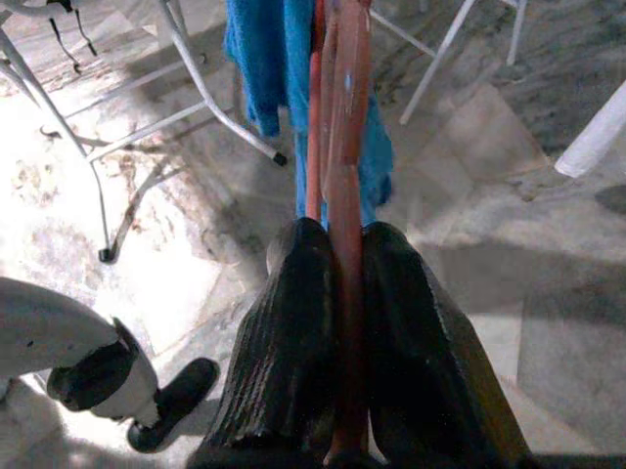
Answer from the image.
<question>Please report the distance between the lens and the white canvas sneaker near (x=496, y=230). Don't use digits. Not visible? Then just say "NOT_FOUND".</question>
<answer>NOT_FOUND</answer>
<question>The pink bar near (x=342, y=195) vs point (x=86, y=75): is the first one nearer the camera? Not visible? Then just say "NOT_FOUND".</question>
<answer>Yes</answer>
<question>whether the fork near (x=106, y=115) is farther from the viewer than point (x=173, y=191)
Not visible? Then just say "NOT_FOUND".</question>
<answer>NOT_FOUND</answer>
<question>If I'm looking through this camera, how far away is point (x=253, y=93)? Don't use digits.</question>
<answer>Eighteen centimetres</answer>
